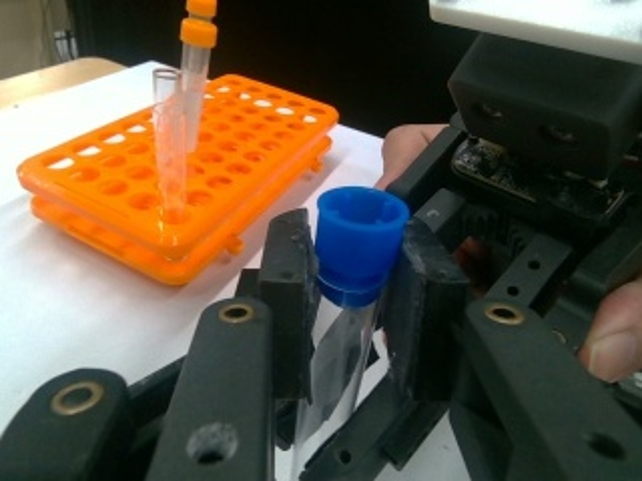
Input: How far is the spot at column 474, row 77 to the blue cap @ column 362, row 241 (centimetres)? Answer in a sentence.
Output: distance from the spot at column 474, row 77 to the blue cap @ column 362, row 241 is roughly 6.4 cm
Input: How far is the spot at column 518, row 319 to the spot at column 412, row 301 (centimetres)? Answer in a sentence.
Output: distance from the spot at column 518, row 319 to the spot at column 412, row 301 is roughly 1.8 cm
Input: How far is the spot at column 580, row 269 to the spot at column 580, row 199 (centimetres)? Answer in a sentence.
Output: distance from the spot at column 580, row 269 to the spot at column 580, row 199 is roughly 2.2 cm
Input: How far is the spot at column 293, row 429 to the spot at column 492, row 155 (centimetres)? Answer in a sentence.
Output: distance from the spot at column 293, row 429 to the spot at column 492, row 155 is roughly 10.4 cm
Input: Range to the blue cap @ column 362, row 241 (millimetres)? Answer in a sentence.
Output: Measured from the camera, the blue cap @ column 362, row 241 is 85 mm away.
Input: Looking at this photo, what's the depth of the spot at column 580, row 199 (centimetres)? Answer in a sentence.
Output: Relative to the camera, the spot at column 580, row 199 sits at a depth of 12.3 cm.
